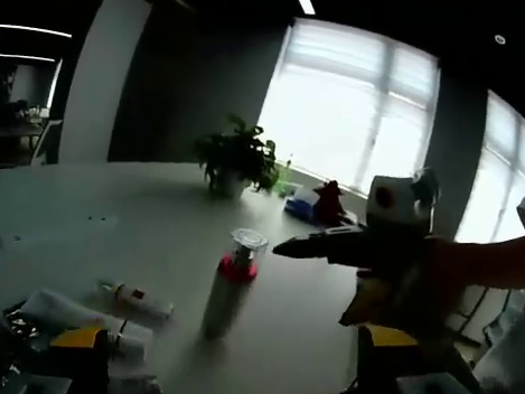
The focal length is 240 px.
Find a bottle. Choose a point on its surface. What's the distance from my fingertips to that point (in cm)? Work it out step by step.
Where the fingertips would meet: at (228, 313), depth ≈ 12.4 cm
Bottle: at (236, 272), depth ≈ 24.7 cm
Forward = object depth − fingertip depth = 24.7 − 12.4 = 12.3 cm
Right of the fingertips ≈ 0.6 cm
Down from the fingertips ≈ 0.3 cm
Distance = √(forward² + right² + down²) = √(12.3² + 0.6² + 0.3²) = 12.3 cm
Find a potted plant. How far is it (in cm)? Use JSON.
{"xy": [236, 160], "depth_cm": 93.9}
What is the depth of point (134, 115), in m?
3.05
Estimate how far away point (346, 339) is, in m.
0.36
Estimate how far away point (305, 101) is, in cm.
219.7
